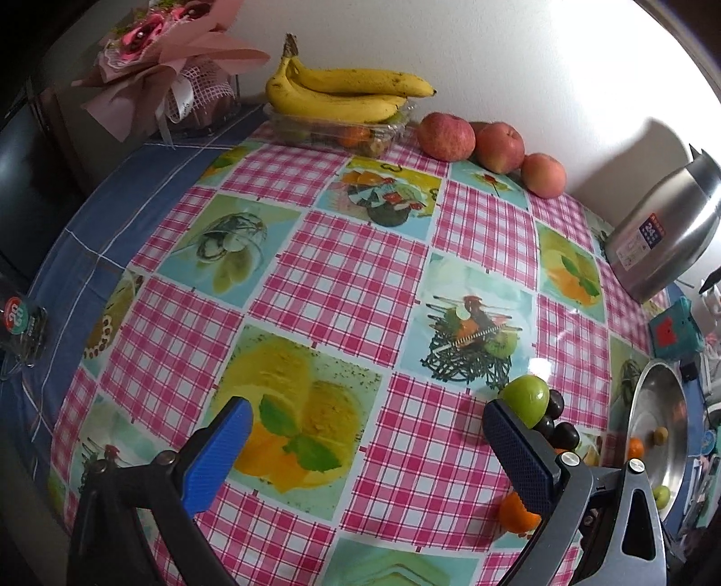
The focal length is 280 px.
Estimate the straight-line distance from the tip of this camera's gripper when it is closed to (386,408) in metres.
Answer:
0.068

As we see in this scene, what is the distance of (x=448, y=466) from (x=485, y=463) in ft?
0.104

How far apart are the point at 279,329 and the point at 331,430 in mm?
85

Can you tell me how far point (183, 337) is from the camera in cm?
19.3

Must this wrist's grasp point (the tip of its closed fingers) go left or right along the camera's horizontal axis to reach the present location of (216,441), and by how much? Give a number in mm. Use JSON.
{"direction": "left", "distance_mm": 49}

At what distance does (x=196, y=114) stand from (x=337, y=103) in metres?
0.248

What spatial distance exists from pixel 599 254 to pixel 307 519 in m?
0.472

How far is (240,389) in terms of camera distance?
0.183 m

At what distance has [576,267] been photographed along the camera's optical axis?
26.9cm

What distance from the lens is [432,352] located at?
210 mm

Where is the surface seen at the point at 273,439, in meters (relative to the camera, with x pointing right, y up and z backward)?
(-0.063, -0.084, -0.171)

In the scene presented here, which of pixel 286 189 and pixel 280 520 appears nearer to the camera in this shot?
pixel 280 520

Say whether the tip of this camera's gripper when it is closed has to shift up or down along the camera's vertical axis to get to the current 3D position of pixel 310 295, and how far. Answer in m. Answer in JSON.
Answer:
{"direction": "up", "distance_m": 0.052}

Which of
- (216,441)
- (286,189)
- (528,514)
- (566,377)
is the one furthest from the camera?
(286,189)

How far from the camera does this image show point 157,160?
29.5 centimetres

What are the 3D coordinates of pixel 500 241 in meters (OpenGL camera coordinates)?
(0.146, 0.082, -0.265)

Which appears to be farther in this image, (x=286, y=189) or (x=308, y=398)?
(x=286, y=189)

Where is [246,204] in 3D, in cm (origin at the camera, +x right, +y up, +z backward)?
(-12.6, 12.0, -25.6)

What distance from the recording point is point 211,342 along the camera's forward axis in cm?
19.5

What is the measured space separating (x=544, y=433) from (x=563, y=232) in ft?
0.897

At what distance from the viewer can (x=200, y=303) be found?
0.677 ft

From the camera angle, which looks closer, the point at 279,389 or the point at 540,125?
the point at 279,389

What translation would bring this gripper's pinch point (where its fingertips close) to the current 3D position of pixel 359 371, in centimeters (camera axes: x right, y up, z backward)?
(-0.4, -0.4, -6.8)

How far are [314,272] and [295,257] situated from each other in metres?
0.025

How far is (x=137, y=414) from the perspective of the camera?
0.524ft

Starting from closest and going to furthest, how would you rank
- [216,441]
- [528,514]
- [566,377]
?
[216,441], [528,514], [566,377]

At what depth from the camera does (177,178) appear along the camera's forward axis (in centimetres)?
27.4
